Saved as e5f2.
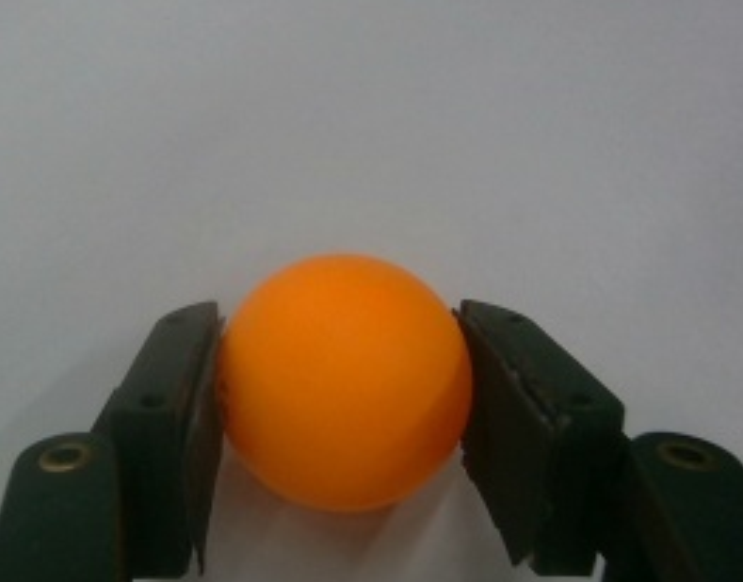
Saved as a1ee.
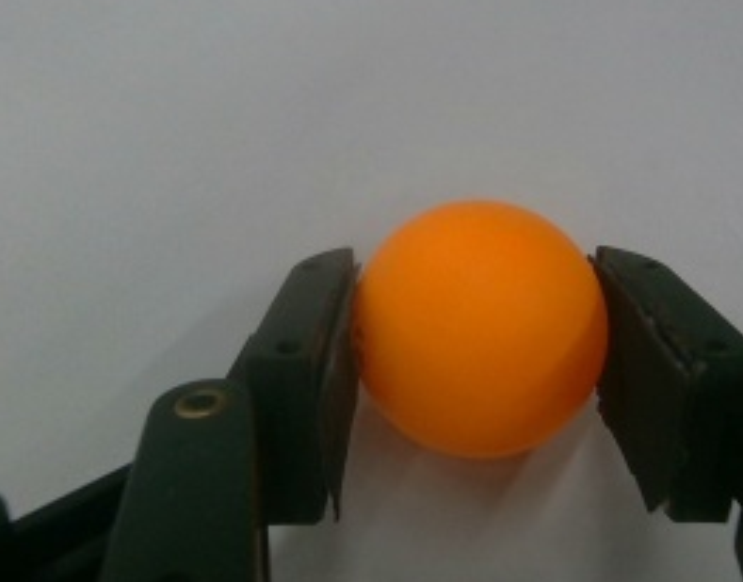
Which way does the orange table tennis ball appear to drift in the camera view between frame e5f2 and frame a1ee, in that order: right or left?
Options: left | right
right
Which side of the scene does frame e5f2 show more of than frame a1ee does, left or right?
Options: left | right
right
